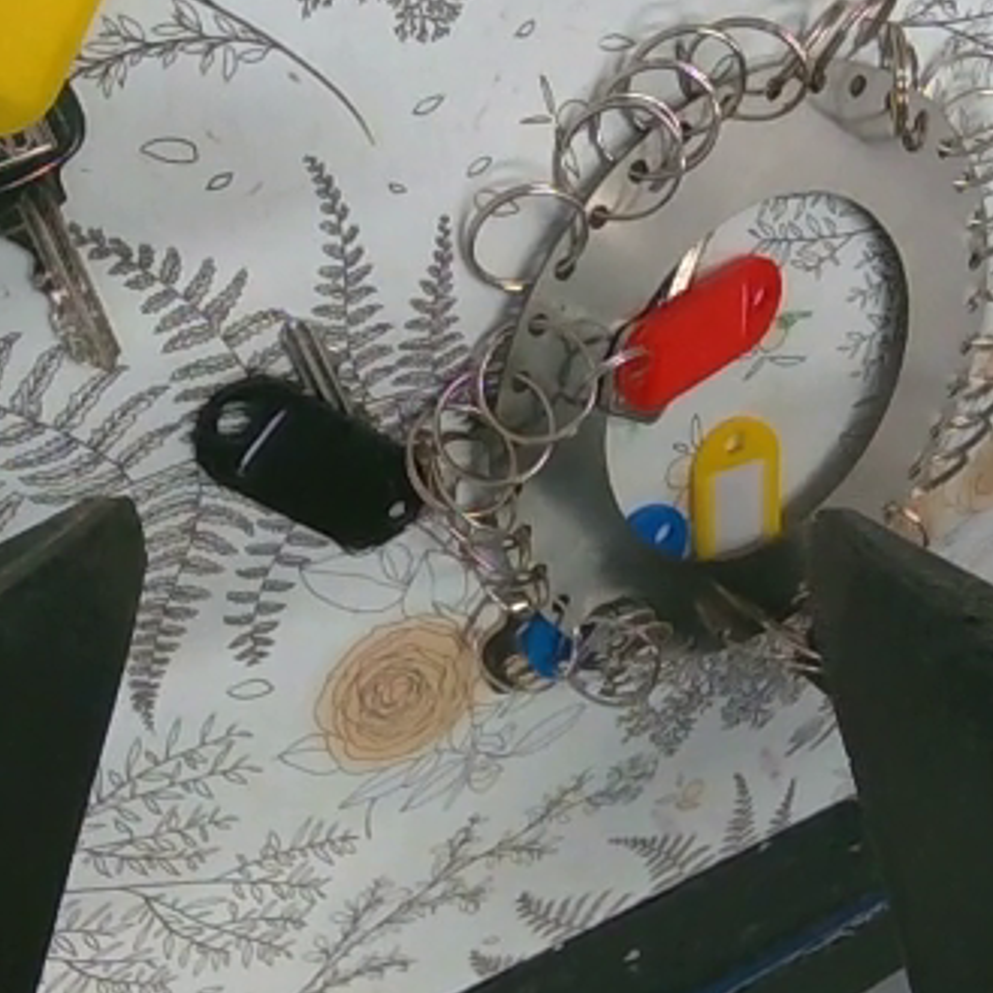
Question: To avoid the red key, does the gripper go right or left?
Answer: Left.

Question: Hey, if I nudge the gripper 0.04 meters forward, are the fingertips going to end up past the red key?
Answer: No.

